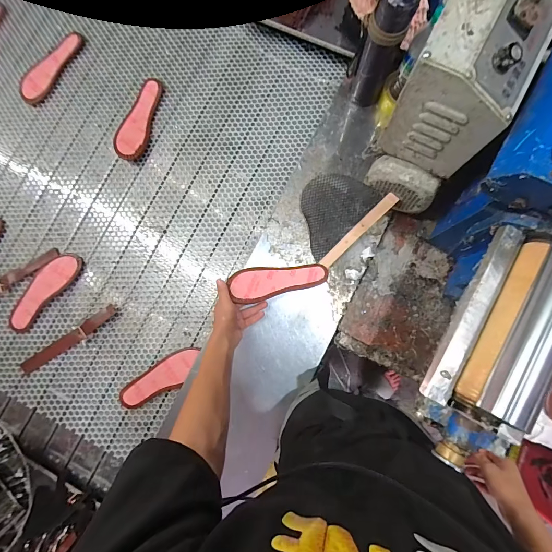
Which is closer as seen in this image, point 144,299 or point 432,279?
point 432,279

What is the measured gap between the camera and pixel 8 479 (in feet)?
1.993

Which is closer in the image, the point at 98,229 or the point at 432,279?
the point at 432,279

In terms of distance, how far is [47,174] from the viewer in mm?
789

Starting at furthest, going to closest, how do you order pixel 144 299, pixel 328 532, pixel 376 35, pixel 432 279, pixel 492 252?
pixel 144 299 → pixel 432 279 → pixel 376 35 → pixel 492 252 → pixel 328 532

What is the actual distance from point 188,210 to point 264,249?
22.7cm

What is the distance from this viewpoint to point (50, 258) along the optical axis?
2.505 feet

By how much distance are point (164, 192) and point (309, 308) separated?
460 millimetres

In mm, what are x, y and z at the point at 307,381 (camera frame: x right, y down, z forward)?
(67, 229, 680)

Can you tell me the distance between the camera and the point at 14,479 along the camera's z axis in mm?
598

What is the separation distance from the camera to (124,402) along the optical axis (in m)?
0.718

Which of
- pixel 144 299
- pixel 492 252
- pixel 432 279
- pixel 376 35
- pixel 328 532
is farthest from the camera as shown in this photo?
pixel 144 299

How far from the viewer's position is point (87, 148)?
79.8 cm

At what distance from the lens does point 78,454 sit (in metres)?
0.717

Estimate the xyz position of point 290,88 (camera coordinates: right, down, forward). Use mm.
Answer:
(37, -485, 810)

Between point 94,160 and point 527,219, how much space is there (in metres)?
0.908

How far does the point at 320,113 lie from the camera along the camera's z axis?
79.8 cm

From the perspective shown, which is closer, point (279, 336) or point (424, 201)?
point (424, 201)

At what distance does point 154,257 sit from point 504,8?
753mm

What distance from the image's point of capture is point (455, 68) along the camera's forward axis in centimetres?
36.7

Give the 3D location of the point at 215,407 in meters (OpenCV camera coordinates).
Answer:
(-0.091, 0.198, 0.470)

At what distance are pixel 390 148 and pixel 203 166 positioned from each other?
45.4 centimetres

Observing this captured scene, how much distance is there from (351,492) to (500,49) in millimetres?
511
